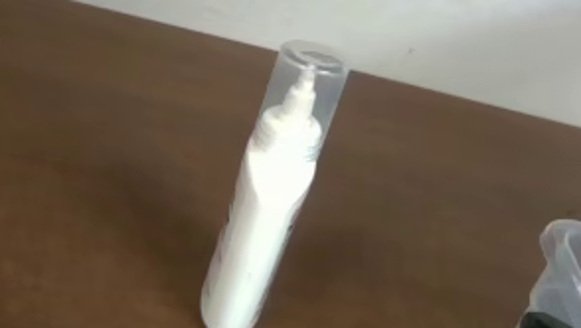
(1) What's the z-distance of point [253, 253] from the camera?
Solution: About 28.4 cm.
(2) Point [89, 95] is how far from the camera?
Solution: About 46.7 cm.
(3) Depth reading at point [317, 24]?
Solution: About 61.9 cm.
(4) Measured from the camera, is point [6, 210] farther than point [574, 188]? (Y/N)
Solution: N.
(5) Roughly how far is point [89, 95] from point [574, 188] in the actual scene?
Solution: About 39.8 cm.
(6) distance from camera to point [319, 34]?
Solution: About 62.6 cm.
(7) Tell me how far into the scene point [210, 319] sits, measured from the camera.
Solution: About 31.1 cm.
